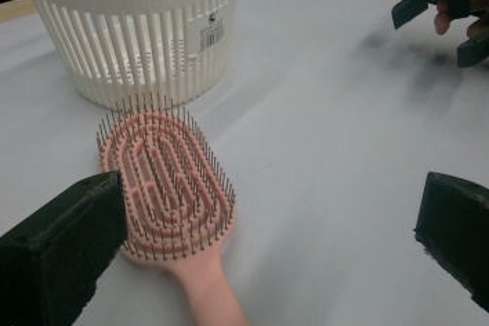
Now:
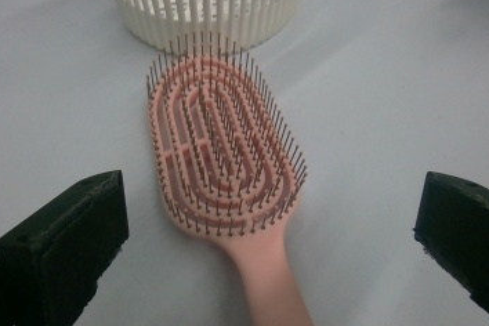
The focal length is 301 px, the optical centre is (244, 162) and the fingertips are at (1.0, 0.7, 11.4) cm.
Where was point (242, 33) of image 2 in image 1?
[180, 90]
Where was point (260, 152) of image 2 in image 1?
[199, 188]
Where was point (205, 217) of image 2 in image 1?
[152, 247]
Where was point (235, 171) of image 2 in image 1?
[178, 206]
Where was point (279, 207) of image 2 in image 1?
[216, 230]
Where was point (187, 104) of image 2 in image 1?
[133, 153]
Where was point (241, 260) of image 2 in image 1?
[184, 277]
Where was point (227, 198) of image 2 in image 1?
[170, 228]
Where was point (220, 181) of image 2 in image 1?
[164, 215]
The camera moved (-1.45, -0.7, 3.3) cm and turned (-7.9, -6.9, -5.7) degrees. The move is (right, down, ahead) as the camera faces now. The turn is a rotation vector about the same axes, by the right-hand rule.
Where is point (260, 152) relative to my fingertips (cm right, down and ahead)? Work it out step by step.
In image 1: (199, 188)
Lens distortion: small
With the camera's turn undone = (199, 188) rotated by (7.9, 6.9, 5.7) degrees = (235, 144)
Parallax in x = 235 - 260 = -25 px
Pixels from centre = 235 - 244 = -9 px
Depth = (focal length * move right - pixels from centre * move ahead) / parallax = (301 * (-1.45) - (-9) * 3.3) / (-25) = (-436.45 - (-29.7)) / (-25) = -406.75 / (-25) = 16.3 cm
Right of the camera = (x - centre x) * depth / focal length = (260 - 244) * 16.3 / 301 = 0.9 cm
Down from the camera = (y - centre y) * depth / focal length = (152 - 162) * 16.3 / 301 = -0.5 cm
Offset = (right, down, depth) - fingertips = (0.9, -0.5, 16.3) - (1.0, 0.7, 11.4) = (-0.1, -1.2, 4.9) cm
Would closing now pinch that exact spot? no
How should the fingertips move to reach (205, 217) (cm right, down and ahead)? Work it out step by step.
In image 1: (152, 247)
Lens distortion: small
With the camera's turn undone = (152, 247) rotated by (7.9, 6.9, 5.7) degrees = (187, 195)
Parallax in y = 195 - 217 = -22 px
Pixels from centre = 195 - 162 = 33 px
Depth = (focal length * move down - pixels from centre * move ahead) / parallax = (301 * (-0.7) - 33 * 3.3) / (-22) = (-210.7 - 108.9) / (-22) = -319.6 / (-22) = 14.5 cm
Right of the camera = (x - centre x) * depth / focal length = (205 - 244) * 14.5 / 301 = -1.9 cm
Down from the camera = (y - centre y) * depth / focal length = (217 - 162) * 14.5 / 301 = 2.6 cm
Offset = (right, down, depth) - fingertips = (-1.9, 2.6, 14.5) - (1.0, 0.7, 11.4) = (-2.9, 1.9, 3.1) cm
Would closing now pinch that exact spot? no
